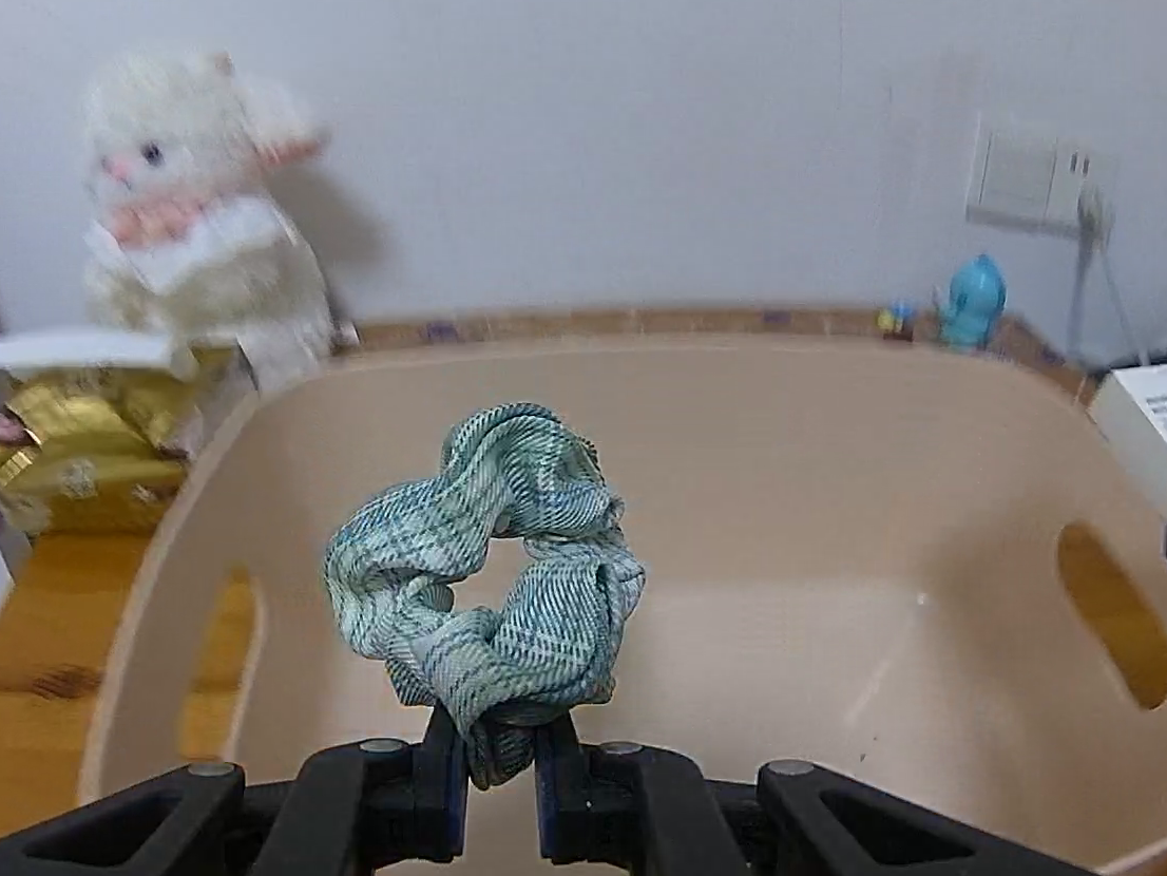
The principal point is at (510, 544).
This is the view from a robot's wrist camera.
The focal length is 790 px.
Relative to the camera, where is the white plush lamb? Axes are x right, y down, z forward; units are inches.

(-6.8, -5.9, 15.6)

